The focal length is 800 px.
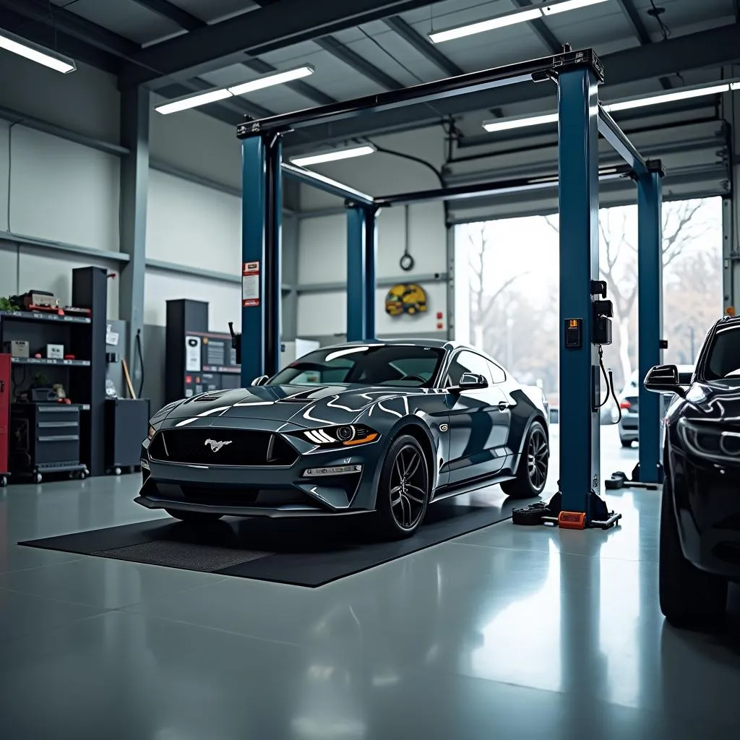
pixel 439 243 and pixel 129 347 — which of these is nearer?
pixel 129 347

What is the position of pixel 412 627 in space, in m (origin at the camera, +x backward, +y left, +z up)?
(-3.12, -0.17, -1.00)

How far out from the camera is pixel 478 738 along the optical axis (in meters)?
2.09

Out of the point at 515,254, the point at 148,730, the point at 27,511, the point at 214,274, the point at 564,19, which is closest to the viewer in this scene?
the point at 148,730

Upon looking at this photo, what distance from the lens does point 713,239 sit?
12.8m

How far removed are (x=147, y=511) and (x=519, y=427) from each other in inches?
121

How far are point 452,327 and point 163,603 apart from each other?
11.2 m

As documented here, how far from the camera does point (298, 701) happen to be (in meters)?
2.35

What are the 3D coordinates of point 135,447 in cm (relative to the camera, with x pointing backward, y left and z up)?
(-997, 292, -97)

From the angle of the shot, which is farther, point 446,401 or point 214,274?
point 214,274

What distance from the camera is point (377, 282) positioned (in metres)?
15.3

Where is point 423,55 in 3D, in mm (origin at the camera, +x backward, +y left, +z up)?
(-11805, -784, 4645)

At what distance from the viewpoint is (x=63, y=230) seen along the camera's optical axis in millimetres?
11234

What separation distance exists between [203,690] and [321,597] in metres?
1.16

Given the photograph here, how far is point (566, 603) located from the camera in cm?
349

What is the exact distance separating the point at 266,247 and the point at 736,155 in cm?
859

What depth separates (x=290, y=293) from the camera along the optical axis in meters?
16.3

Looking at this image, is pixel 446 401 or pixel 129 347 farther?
pixel 129 347

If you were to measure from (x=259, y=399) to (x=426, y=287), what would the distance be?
10084 mm

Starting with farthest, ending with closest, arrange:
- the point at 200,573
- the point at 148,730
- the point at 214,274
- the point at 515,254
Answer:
the point at 515,254
the point at 214,274
the point at 200,573
the point at 148,730

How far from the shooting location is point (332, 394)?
4949 mm

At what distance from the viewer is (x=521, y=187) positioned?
28.9 feet

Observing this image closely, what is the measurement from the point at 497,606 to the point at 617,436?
12.2 meters
